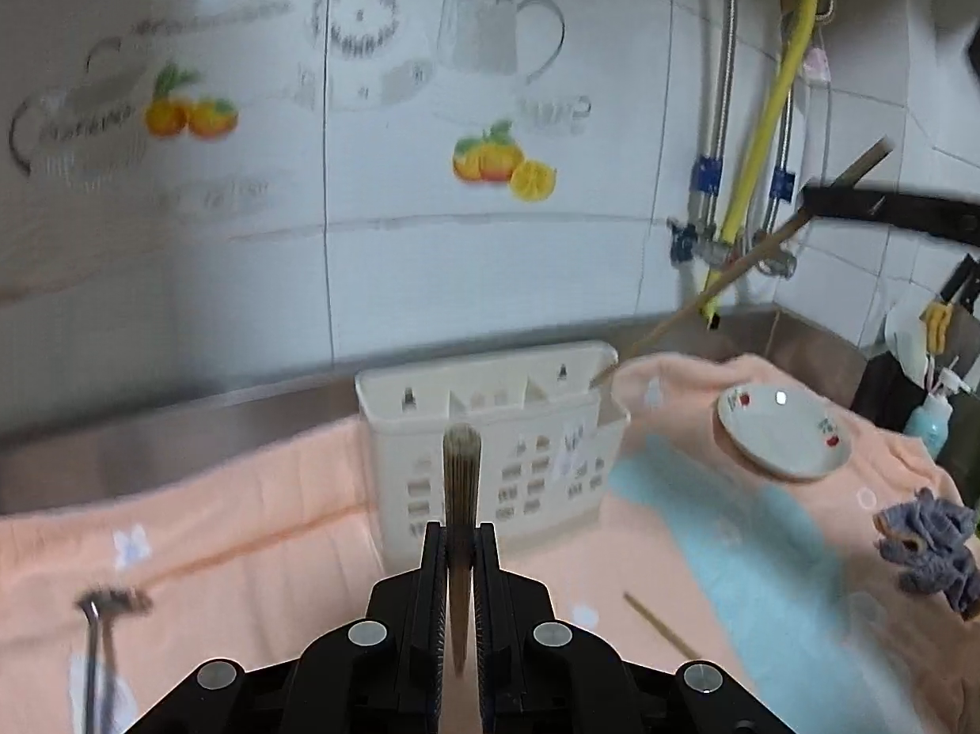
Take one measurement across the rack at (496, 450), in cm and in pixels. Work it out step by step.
Physical size ≈ 14.4 cm
Edges: (483, 354), (511, 546)
Size in the image = √((511 - 483)² + (546 - 354)²) = 194 px
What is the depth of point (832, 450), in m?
0.467
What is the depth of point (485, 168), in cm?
35.5
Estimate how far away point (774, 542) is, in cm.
37.9
